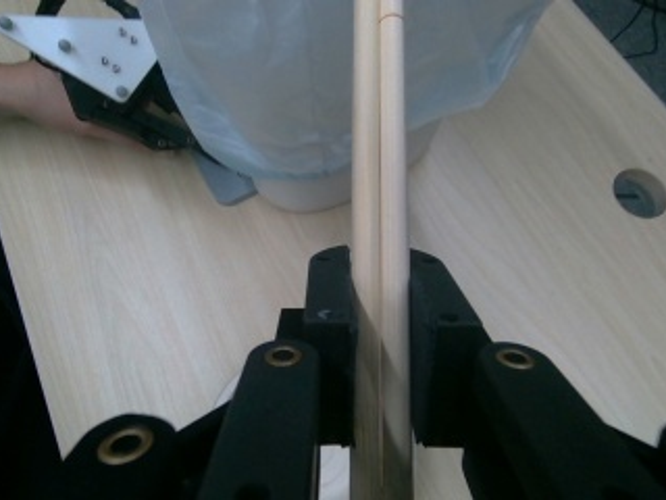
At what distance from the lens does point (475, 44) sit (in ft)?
0.755

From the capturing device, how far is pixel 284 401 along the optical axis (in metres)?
0.060

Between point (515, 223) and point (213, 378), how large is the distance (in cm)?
27.8

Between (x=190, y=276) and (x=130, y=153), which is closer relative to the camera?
(x=190, y=276)

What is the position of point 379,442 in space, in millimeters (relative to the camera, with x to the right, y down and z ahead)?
(8, 35, 82)

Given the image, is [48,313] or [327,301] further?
[48,313]

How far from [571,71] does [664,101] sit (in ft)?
3.764

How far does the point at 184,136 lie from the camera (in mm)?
349

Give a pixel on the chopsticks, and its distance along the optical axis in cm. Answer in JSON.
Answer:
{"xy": [379, 126], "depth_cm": 9.8}

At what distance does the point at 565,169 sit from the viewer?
41.1cm

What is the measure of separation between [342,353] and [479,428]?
0.080 feet

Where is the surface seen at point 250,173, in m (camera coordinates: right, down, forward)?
(-0.055, -0.051, 0.304)

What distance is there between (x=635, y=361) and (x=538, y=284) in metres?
0.092

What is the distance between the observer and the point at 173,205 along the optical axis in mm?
384

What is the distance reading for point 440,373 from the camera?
75 millimetres

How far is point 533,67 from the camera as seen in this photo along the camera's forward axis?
450mm

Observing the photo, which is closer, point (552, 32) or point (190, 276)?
point (190, 276)

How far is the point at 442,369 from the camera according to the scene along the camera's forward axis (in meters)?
0.075
